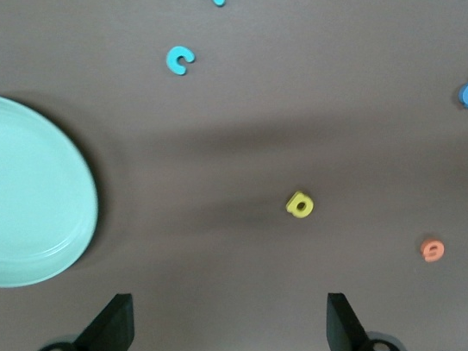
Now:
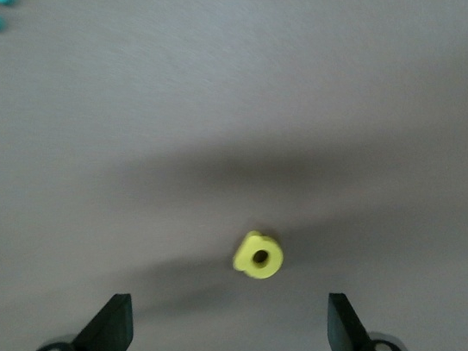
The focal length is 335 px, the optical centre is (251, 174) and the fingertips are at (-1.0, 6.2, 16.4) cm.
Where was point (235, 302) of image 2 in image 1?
[284, 229]
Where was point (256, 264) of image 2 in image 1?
[298, 209]
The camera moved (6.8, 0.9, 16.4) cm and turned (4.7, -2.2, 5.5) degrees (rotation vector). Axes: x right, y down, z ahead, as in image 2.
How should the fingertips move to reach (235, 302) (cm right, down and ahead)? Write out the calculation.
In image 1: (284, 229)
Lens distortion: small
Without the rotation = (284, 229) rotated by (-4.7, 2.2, -5.5) degrees = (304, 254)
Parallax in x = 304 - 235 = 69 px
Pixels from centre = 304 - 251 = 53 px
Depth = (focal length × move right - pixels from centre × move ahead) / parallax = (335 × 6.8 - 53 × 16.4) / 69 = (2278 - 869.2) / 69 = 1408.8 / 69 = 20.4 cm
Right of the camera = (x - centre x) × depth / focal length = (235 - 251) × 20.4 / 335 = -1.0 cm
Down from the camera = (y - centre y) × depth / focal length = (302 - 174) × 20.4 / 335 = 7.8 cm
From the fingertips = (right, down, depth) - fingertips = (-1.0, 7.8, 20.4) - (-1.0, 6.2, 16.4) = (0.0, 1.6, 4.0) cm
Between the fingers? no
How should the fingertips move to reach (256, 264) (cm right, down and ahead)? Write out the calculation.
In image 1: (298, 209)
Lens distortion: small
Without the rotation = (298, 209) rotated by (-4.7, 2.2, -5.5) degrees = (316, 232)
Parallax in x = 316 - 256 = 60 px
Pixels from centre = 316 - 251 = 65 px
Depth = (focal length × move right - pixels from centre × move ahead) / parallax = (335 × 6.8 - 65 × 16.4) / 60 = (2278 - 1066) / 60 = 1212 / 60 = 20.2 cm
Right of the camera = (x - centre x) × depth / focal length = (256 - 251) × 20.2 / 335 = 0.3 cm
Down from the camera = (y - centre y) × depth / focal length = (264 - 174) × 20.2 / 335 = 5.4 cm
From the fingertips = (right, down, depth) - fingertips = (0.3, 5.4, 20.2) - (-1.0, 6.2, 16.4) = (1.3, -0.8, 3.8) cm
Between the fingers? no
